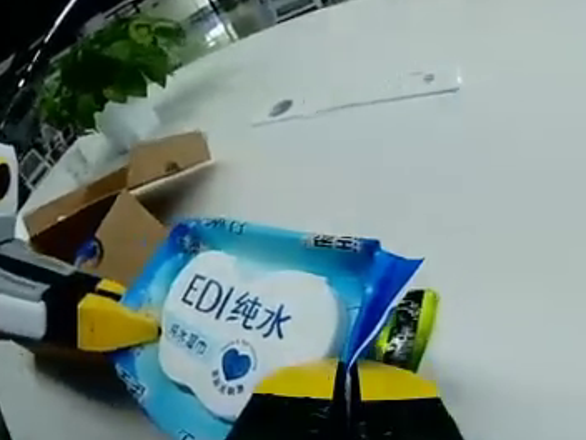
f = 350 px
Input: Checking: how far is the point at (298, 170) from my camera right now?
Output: 14.1 inches
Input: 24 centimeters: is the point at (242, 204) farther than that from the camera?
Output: yes
